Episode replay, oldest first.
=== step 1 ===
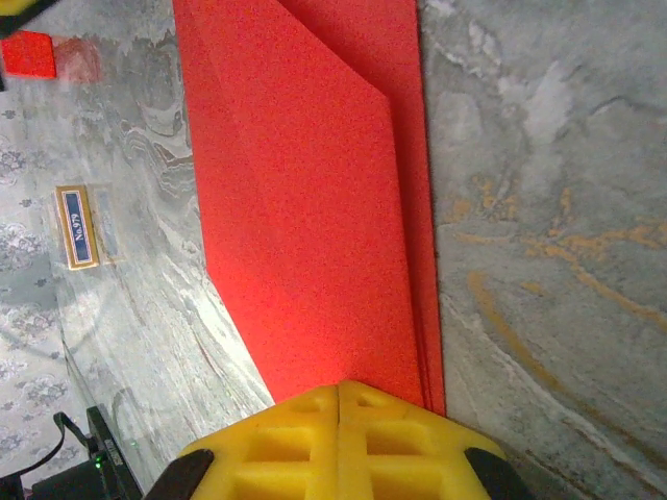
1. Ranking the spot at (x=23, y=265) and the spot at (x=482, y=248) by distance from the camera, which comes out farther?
the spot at (x=23, y=265)
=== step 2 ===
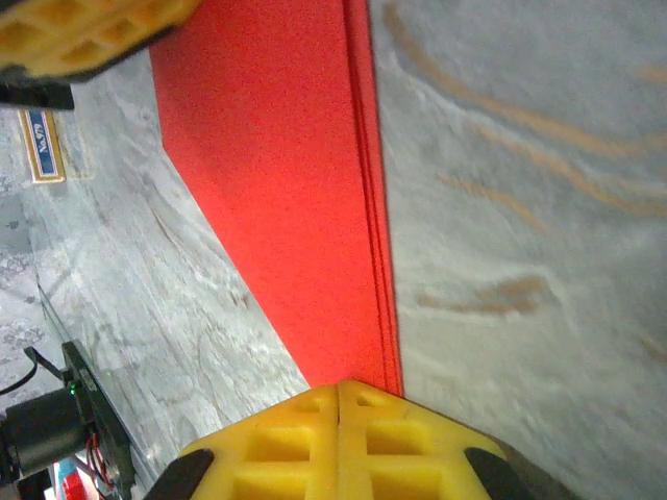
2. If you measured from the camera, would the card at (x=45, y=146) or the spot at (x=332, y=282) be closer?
the spot at (x=332, y=282)
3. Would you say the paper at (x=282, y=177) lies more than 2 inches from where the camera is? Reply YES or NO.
YES
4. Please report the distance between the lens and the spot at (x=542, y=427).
approximately 2.4 inches
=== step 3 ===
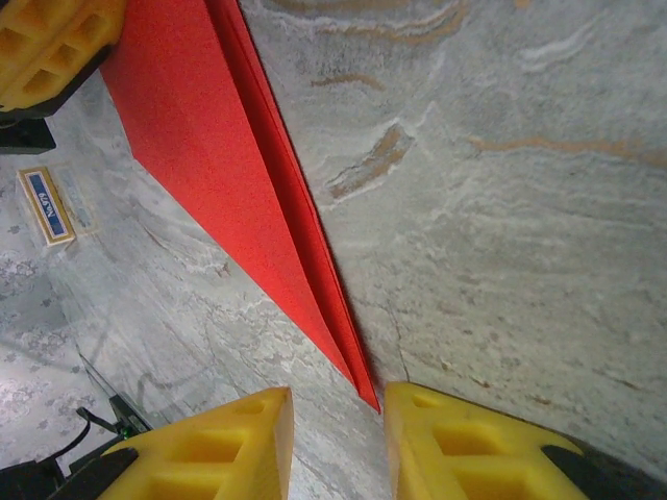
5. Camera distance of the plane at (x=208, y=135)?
approximately 4.5 inches
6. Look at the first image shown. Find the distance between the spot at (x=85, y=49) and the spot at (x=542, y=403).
approximately 10.8 inches
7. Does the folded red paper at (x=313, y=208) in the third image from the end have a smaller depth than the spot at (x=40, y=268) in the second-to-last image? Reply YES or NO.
YES
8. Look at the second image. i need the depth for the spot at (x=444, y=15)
approximately 2.4 inches
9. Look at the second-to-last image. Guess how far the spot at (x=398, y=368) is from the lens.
approximately 3.2 inches
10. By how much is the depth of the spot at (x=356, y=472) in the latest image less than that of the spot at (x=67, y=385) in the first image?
20.1 inches
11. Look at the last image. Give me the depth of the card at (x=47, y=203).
approximately 12.2 inches
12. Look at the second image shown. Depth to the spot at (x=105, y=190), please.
approximately 8.6 inches
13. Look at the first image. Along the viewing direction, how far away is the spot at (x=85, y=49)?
approximately 8.9 inches
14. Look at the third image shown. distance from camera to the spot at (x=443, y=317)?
approximately 3.1 inches
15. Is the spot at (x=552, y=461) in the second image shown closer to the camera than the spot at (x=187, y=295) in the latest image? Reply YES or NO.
YES
